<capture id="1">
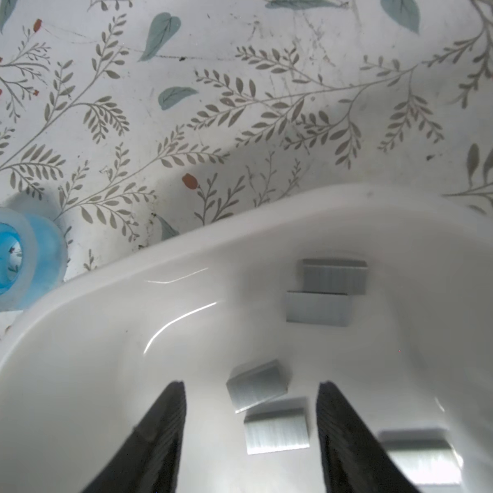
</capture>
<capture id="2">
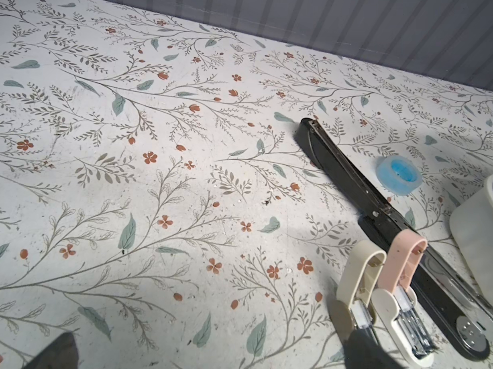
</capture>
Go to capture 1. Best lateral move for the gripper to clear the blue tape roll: right.
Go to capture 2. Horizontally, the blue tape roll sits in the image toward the right.
